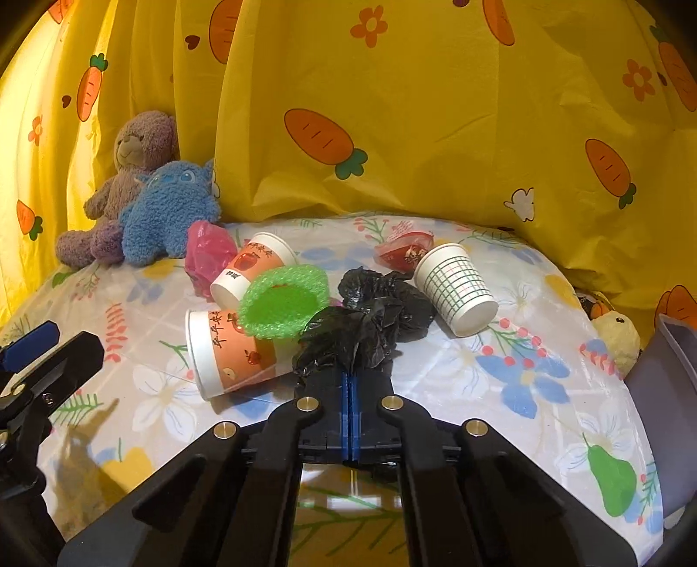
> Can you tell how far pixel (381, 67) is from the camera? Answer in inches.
Approximately 12 in.
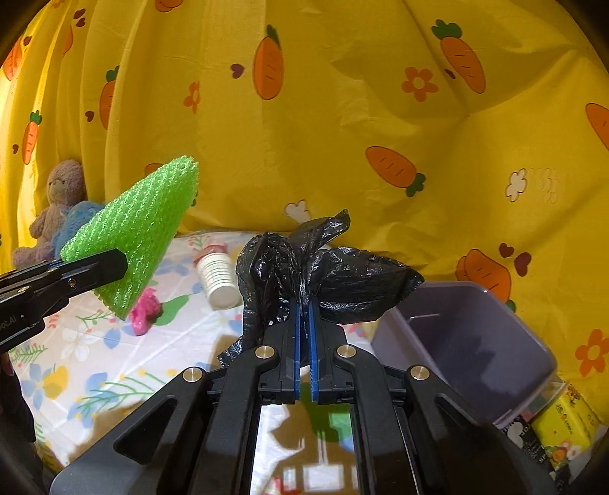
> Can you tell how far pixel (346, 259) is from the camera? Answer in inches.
Approximately 5 in.
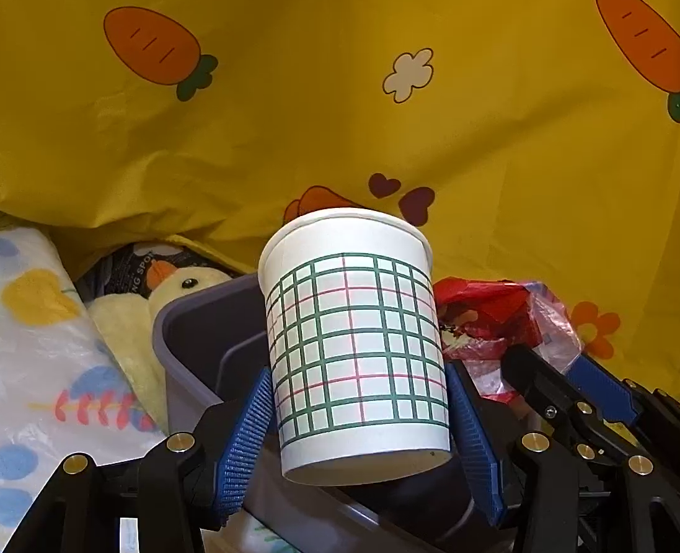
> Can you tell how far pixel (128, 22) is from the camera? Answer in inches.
Approximately 12 in.
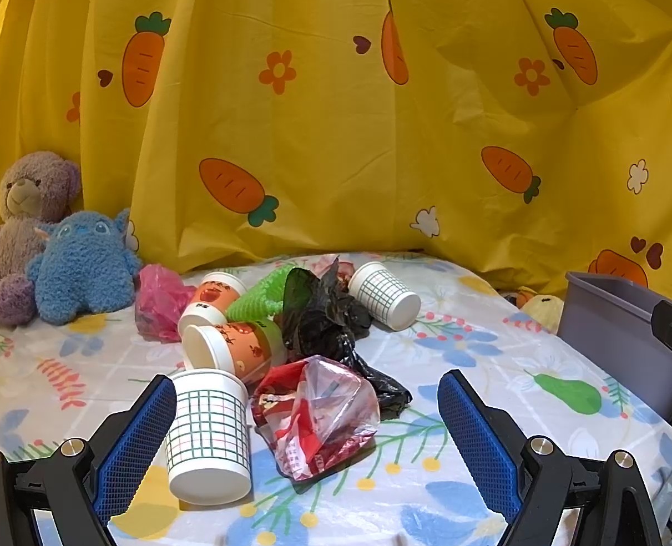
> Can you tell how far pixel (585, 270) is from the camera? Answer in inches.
Approximately 23 in.
